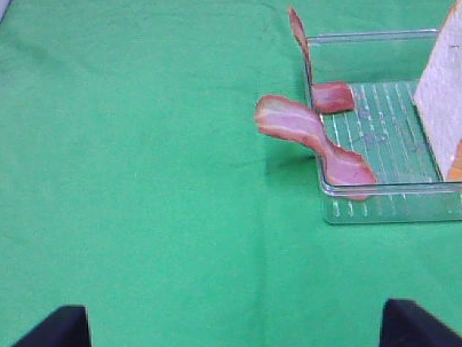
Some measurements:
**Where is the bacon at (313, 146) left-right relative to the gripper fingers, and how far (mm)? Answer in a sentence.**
The left/right displacement of the bacon at (313, 146) relative to the tool tip is 65 millimetres to the right.

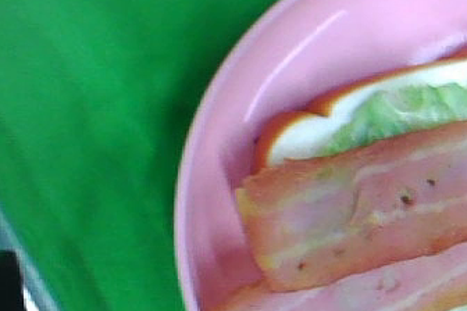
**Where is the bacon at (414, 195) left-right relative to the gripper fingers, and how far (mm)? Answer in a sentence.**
The left/right displacement of the bacon at (414, 195) relative to the tool tip is 58 millimetres to the right.

